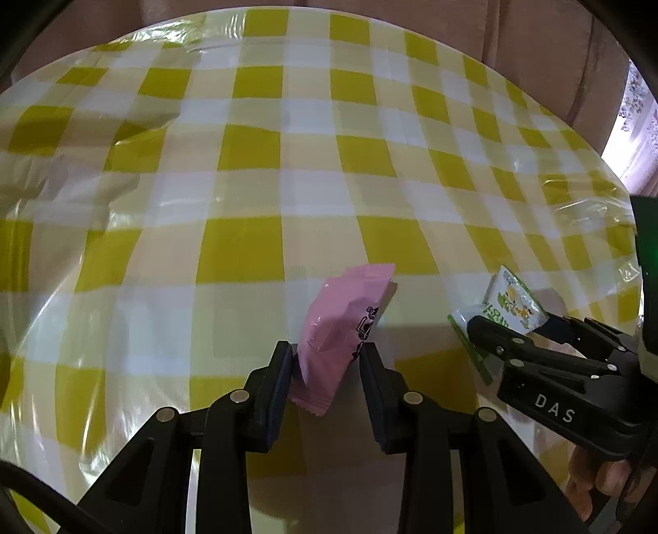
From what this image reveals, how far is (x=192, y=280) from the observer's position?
141 mm

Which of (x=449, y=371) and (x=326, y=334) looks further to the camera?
(x=449, y=371)

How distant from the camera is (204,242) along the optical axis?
15.6 cm

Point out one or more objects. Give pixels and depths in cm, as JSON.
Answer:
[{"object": "table", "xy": [255, 247], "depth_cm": 16.1}, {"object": "pink snack packet", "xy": [343, 323], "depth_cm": 10.6}]

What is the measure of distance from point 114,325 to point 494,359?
0.239 m

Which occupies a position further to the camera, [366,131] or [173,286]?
[366,131]

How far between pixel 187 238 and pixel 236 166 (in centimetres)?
8.0

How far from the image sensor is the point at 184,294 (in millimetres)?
136

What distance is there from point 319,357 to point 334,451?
0.055 meters

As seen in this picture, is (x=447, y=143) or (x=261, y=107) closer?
(x=261, y=107)

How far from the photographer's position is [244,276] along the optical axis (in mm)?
149

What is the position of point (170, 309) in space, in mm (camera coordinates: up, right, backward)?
(-16, -91, -129)

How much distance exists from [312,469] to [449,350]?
0.109 metres

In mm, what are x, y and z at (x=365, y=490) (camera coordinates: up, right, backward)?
(-107, 21, -97)

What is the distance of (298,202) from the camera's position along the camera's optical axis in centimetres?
18.6

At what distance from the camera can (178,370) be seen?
0.113 metres

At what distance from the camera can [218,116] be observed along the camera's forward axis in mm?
195

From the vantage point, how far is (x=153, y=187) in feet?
0.541
